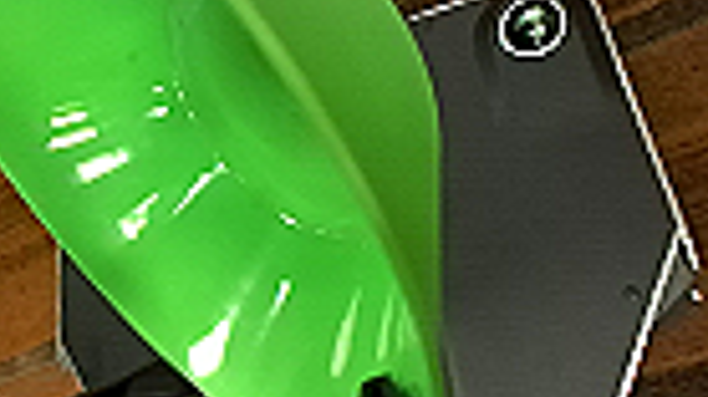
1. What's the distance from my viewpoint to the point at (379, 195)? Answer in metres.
0.085 metres
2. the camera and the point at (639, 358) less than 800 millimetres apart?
yep
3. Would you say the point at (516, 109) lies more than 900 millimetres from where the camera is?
nope
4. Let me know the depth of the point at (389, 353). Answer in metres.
0.142 metres
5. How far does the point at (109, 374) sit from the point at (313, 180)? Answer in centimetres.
47.9 centimetres
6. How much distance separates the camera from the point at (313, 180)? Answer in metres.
0.179 metres
